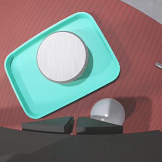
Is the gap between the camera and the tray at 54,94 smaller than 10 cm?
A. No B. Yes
A. No
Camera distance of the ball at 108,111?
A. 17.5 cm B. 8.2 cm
A. 17.5 cm
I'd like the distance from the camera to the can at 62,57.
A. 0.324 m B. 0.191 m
B. 0.191 m
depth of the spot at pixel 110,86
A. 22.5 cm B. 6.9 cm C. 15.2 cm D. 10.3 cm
A. 22.5 cm
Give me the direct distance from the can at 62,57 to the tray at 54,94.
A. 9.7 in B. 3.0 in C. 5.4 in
B. 3.0 in
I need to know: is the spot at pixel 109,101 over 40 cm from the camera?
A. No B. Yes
A. No
